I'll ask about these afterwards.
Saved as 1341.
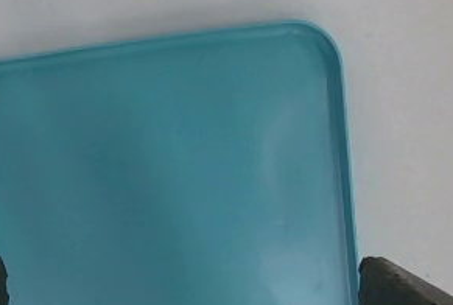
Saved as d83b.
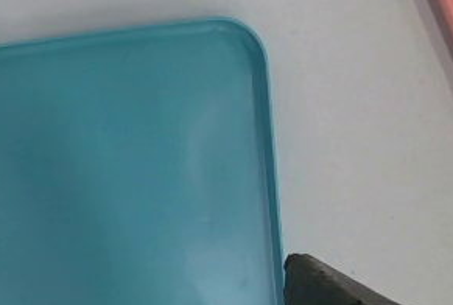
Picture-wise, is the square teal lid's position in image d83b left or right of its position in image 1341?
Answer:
left
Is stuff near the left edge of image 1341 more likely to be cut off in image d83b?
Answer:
yes
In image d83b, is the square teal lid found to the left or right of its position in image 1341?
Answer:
left
